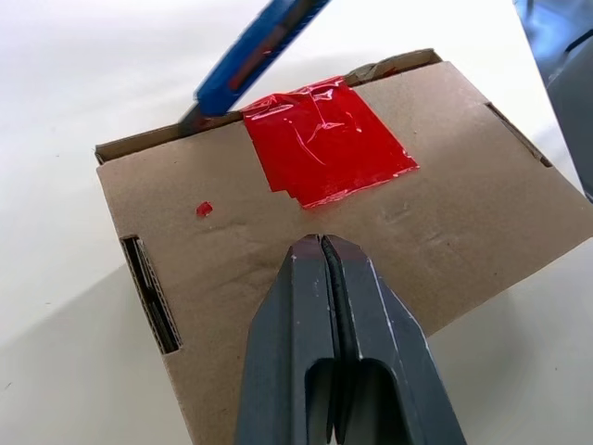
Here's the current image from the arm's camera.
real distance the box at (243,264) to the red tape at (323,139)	5 cm
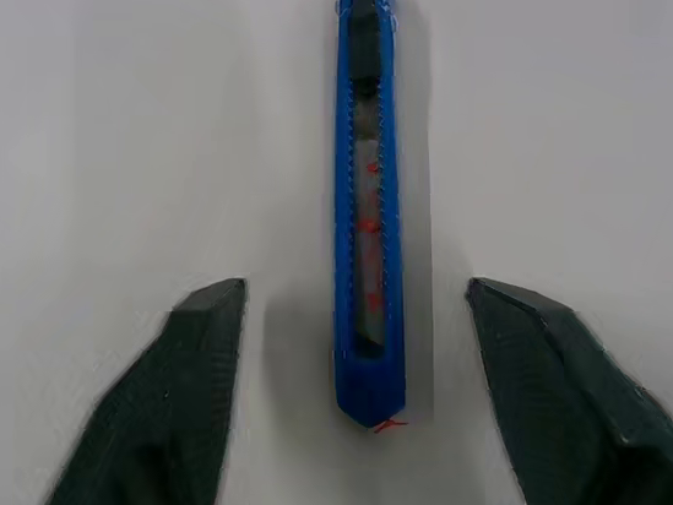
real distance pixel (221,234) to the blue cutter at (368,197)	4 cm
